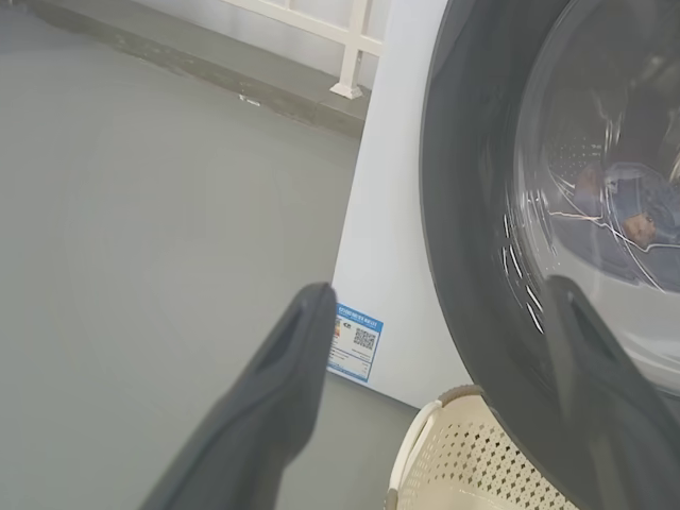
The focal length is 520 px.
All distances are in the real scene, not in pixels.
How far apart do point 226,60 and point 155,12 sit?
1.062ft

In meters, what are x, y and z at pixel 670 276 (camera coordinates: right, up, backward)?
(0.321, -0.025, -0.454)

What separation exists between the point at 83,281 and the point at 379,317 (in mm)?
448

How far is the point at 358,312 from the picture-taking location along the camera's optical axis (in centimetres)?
63.9

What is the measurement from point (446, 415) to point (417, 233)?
0.193 metres

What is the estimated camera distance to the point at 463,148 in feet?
1.468

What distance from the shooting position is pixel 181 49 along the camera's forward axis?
1395 millimetres

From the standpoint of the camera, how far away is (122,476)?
23.21 inches

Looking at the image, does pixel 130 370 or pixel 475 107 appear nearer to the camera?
pixel 475 107

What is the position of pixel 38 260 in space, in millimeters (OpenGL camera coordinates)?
(-427, -5, -844)

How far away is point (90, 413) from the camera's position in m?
0.646

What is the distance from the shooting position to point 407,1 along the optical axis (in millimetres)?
432

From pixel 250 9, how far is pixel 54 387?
3.253 feet

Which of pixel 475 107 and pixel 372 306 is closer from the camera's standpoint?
pixel 475 107

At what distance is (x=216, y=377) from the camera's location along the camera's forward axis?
697mm

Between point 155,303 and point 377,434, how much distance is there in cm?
36.5

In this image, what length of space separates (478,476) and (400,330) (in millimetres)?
187

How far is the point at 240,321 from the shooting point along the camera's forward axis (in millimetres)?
788

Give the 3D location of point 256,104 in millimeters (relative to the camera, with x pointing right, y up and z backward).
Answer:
(-211, 387, -1367)

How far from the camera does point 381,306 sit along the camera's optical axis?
61.8 centimetres
